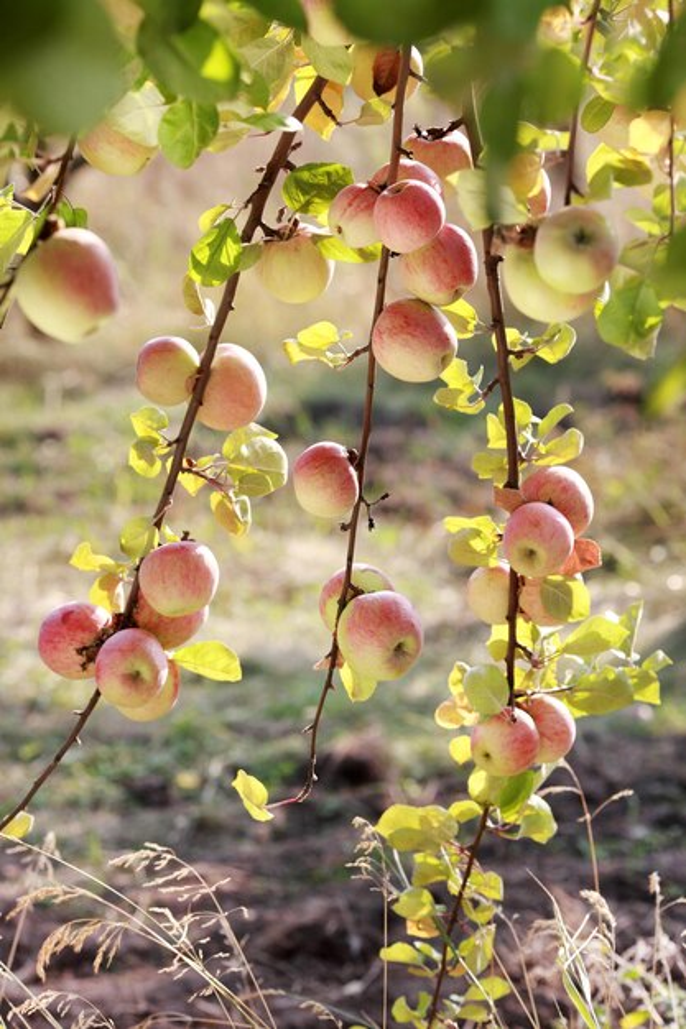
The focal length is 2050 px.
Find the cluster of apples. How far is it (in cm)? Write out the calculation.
Location: (489, 600)
Edge pixels: (512, 775), (545, 469)
Size in the image = √((545 - 512)² + (775 - 469)²) = 308 px
Physical size ≈ 24.1 cm
Distance from the camera = focal length · physical size / size in the image = 2050 · 24.1 / 308 = 160.4 cm
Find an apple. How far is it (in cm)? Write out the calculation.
Location: (68, 285)
Edge pixels: (58, 339), (79, 229)
Size in the image = √((79 - 58)² + (339 - 229)²) = 112 px
Physical size ≈ 6.8 cm
Distance from the camera = focal length · physical size / size in the image = 2050 · 6.8 / 112 = 124.5 cm
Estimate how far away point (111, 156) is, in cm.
146.4
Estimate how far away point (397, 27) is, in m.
0.977
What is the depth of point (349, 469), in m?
1.647
